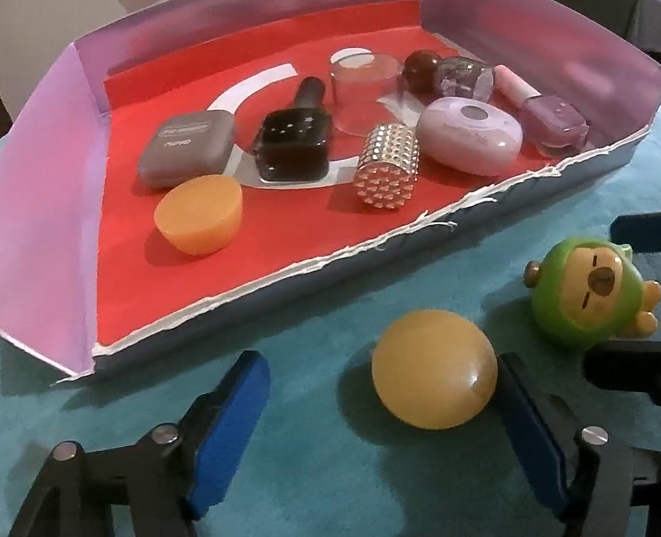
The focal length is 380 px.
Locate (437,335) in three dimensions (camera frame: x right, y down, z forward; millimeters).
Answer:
(30, 19, 101)

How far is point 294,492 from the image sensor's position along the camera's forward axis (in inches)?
3.92

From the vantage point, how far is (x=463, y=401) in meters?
0.094

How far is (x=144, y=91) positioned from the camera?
224 mm

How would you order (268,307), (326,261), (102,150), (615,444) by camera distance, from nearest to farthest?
(615,444) < (326,261) < (268,307) < (102,150)

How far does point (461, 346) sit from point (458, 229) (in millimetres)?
50

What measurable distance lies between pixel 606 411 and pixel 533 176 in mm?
89

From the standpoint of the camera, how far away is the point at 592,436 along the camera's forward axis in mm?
62

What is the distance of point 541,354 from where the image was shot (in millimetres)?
116

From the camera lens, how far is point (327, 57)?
24.2 cm

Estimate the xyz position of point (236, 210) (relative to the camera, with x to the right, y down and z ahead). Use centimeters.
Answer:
(-3.6, -2.2, 14.0)

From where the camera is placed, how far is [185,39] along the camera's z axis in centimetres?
21.8

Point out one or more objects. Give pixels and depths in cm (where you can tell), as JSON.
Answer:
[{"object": "grey case", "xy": [187, 149], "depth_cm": 16.5}, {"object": "studded gold tube", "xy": [386, 163], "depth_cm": 13.7}, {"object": "black bottle", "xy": [293, 142], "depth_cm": 15.6}, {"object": "orange cup", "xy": [199, 213], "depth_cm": 13.6}, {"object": "shallow box", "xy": [27, 212]}, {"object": "pink oval case", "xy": [470, 133], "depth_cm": 14.9}]

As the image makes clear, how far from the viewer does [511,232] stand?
147 mm

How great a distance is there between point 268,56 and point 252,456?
254mm

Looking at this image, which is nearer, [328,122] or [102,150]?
[328,122]

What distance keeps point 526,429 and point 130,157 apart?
0.750ft

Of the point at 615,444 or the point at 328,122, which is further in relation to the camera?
the point at 328,122
